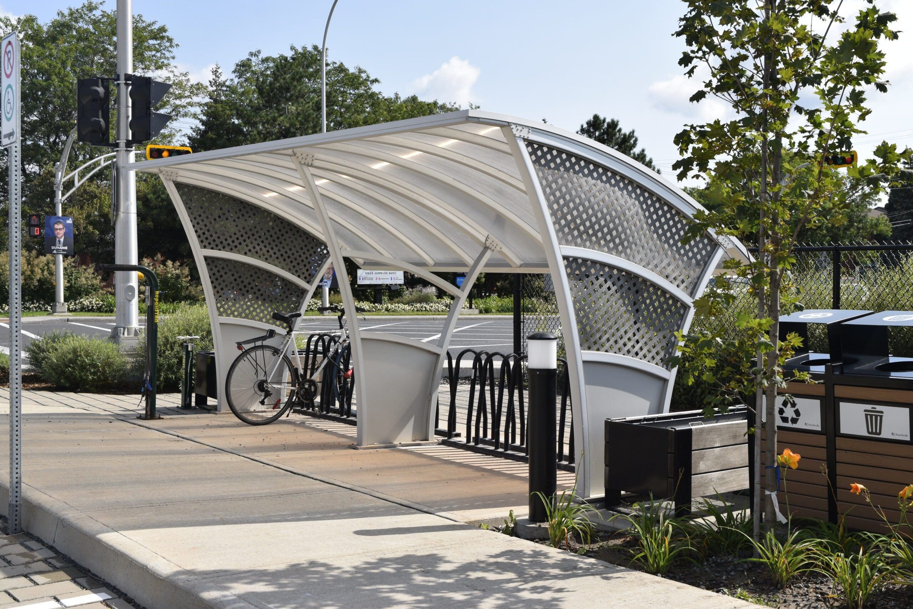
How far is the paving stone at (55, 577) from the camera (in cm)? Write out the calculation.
Edges: (31, 580), (80, 571)
True size ≈ 25.9 cm
Apparent size = √((80 − 31)² + (580 − 571)²) = 50 px
Focal length ≈ 890 px
Distance = focal length × true size ÷ apparent size = 890 × 25.9 ÷ 50 = 461.0 cm
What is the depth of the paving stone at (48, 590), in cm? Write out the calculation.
Edges: (12, 596), (78, 585)
True size ≈ 32.8 cm
Apparent size = √((78 − 12)² + (596 − 585)²) = 67 px
Distance = focal length × true size ÷ apparent size = 890 × 32.8 ÷ 67 = 435.7 cm
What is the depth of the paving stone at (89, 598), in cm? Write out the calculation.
Edges: (61, 604), (111, 595)
True size ≈ 24.7 cm
Apparent size = √((111 − 61)² + (604 − 595)²) = 51 px
Distance = focal length × true size ÷ apparent size = 890 × 24.7 ÷ 51 = 431.0 cm
